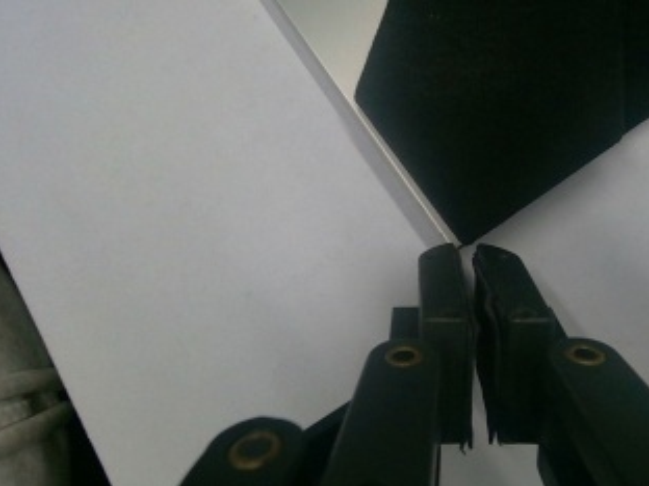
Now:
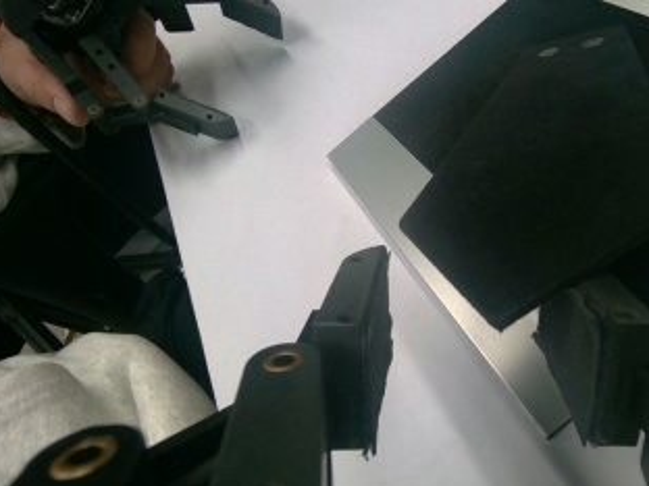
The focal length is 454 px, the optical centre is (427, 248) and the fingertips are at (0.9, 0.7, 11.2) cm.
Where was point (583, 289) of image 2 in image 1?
[595, 62]
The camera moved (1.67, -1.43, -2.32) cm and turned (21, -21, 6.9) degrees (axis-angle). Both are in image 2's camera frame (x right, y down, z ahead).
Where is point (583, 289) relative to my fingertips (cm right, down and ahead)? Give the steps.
In image 1: (595, 62)
Lens distortion: small
Corrected for the turn = (595, 62) rotated by (-21, 21, -6.9) degrees = (777, 188)
Disparity in x = 777 - 583 = 194 px
Pixels from centre = 777 - 427 = 350 px
Depth = (focal length * move right - pixels from centre * move ahead) / disparity = (454 * 1.67 - 350 * (-2.32)) / 194 = (758.18 - (-812)) / 194 = 1570.18 / 194 = 8.1 cm
Right of the camera = (x - centre x) * depth / focal length = (583 - 427) * 8.1 / 454 = 2.8 cm
Down from the camera = (y - centre y) * depth / focal length = (289 - 248) * 8.1 / 454 = 0.7 cm
Offset = (right, down, depth) - fingertips = (2.8, 0.7, 8.1) - (0.9, 0.7, 11.2) = (1.9, 0.0, -3.1) cm
Would closing now pinch that exact spot? maybe
